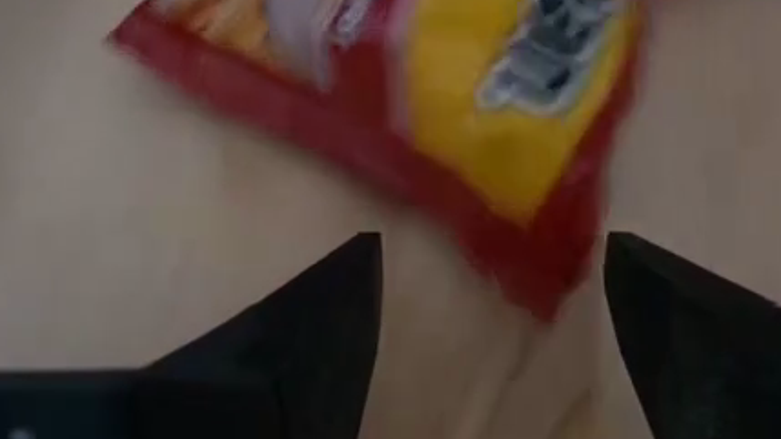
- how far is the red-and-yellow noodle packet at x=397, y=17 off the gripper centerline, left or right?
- About 2 cm left, I think.
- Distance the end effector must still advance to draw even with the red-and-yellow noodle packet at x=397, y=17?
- I'd say 1 cm.
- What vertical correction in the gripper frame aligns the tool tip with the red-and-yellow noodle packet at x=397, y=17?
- Shift 4 cm up.
